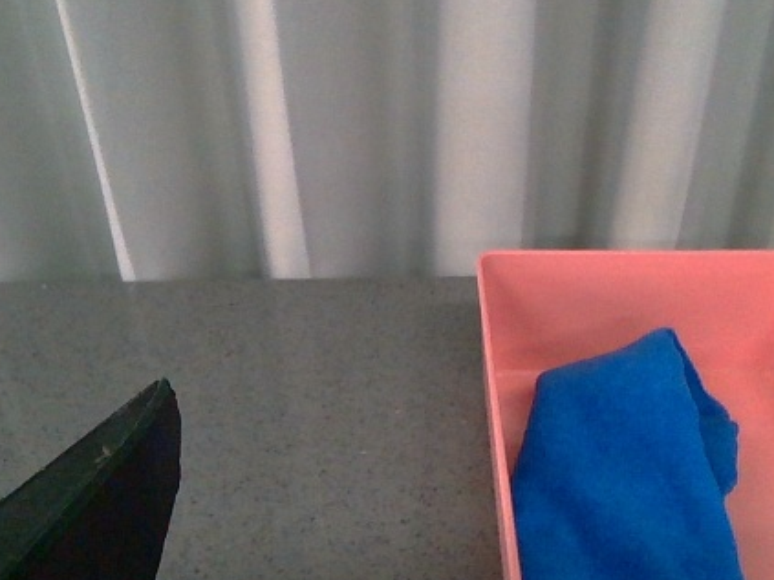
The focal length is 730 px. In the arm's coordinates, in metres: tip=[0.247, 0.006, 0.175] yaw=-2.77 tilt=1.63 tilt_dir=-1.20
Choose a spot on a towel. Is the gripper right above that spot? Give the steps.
Towel: at (628, 516)
Going straight down, the gripper lands: below the image
Gap right in the image ≈ 0.103 m
Gap up in the image ≈ 0.199 m
Image right, in the arm's axes = (cos(yaw), sin(yaw)) = (cos(-2.77), sin(-2.77)) = (-0.932, -0.363)
Image up, in the arm's axes = (-sin(yaw), cos(yaw)) = (0.363, -0.932)
Move = gap right × image right + gap up × image up = 0.103 × (-0.932, -0.363) + 0.199 × (0.363, -0.932) = (-0.024, -0.223) m
New position = tip + move = (0.247, 0.006) + (-0.024, -0.223) = (0.223, -0.217) m
Distance to move = √((-0.024)² + (-0.223)²) = 0.224 m
Lined up (within 0.02 m)? 0.224 ≥ 0.02, so no
